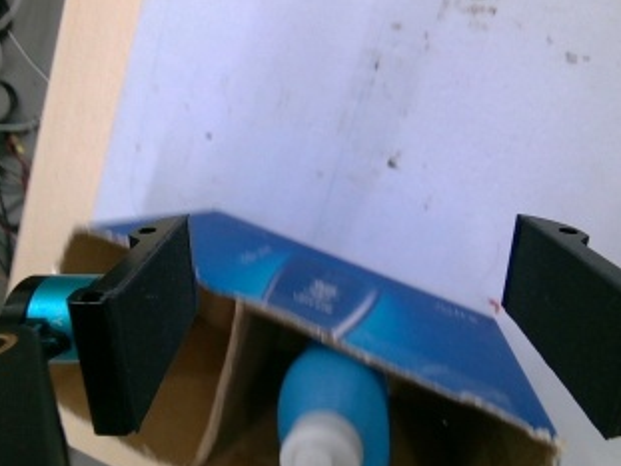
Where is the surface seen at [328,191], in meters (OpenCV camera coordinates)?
(0.015, -0.034, 0.352)

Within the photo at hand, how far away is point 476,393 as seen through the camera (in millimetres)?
190

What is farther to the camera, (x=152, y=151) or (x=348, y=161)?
(x=152, y=151)

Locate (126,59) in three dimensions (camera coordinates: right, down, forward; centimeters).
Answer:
(-16.0, -15.2, 37.7)

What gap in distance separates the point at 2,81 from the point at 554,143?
137.5cm

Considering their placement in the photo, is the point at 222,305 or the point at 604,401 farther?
the point at 222,305

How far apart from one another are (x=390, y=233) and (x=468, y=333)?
10.2cm

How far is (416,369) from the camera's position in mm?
193

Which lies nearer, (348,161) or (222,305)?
(348,161)

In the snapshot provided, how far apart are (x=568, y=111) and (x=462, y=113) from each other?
73 mm

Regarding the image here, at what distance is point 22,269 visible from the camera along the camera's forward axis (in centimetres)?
44.2

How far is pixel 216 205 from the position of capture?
375 mm

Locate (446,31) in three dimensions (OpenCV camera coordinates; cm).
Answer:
(10.1, -14.9, 31.9)

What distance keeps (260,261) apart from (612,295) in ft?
0.715

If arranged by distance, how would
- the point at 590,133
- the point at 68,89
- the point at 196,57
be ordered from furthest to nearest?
the point at 68,89
the point at 196,57
the point at 590,133

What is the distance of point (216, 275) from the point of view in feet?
0.735

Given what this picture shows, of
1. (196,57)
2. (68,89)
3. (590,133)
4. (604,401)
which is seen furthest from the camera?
(68,89)

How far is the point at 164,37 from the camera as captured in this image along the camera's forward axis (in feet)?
1.202

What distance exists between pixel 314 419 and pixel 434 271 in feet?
0.632

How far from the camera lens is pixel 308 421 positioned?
0.596 feet

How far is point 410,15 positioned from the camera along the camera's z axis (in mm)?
323

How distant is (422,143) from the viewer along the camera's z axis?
1.089 ft

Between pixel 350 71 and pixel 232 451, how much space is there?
0.279 meters
